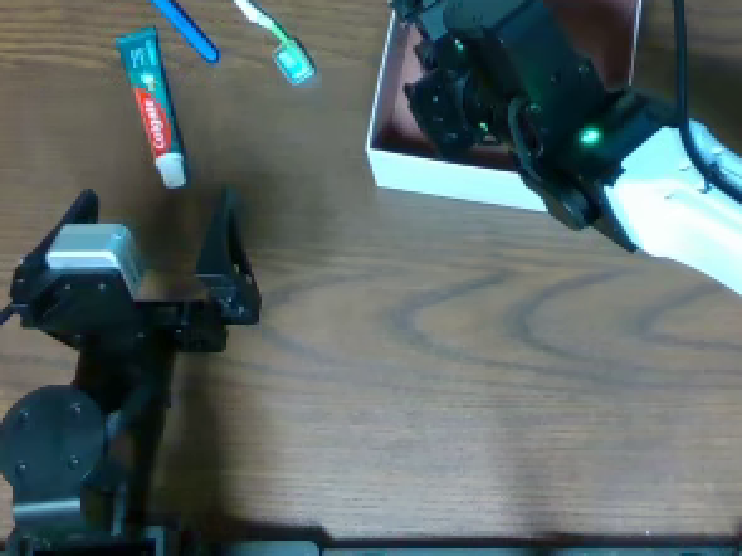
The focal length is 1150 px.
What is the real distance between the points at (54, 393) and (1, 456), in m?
0.039
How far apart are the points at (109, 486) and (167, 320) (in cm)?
10.1
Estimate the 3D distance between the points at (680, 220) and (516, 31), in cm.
14.2
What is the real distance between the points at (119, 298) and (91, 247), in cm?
8.3
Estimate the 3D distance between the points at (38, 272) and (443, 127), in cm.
27.5
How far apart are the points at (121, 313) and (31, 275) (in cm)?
6.7
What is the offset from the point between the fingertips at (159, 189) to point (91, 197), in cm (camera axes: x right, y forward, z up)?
-4.6, 0.3, -0.5
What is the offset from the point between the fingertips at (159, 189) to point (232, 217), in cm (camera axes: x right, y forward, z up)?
5.1, -1.2, -1.7
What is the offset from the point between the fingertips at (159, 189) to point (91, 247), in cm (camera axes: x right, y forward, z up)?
-4.7, 0.6, -3.9
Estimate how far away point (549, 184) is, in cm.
65.0
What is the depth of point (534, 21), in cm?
64.2
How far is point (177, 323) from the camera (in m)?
0.686
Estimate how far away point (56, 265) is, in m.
0.723
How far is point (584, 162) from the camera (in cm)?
62.9
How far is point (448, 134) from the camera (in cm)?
78.6
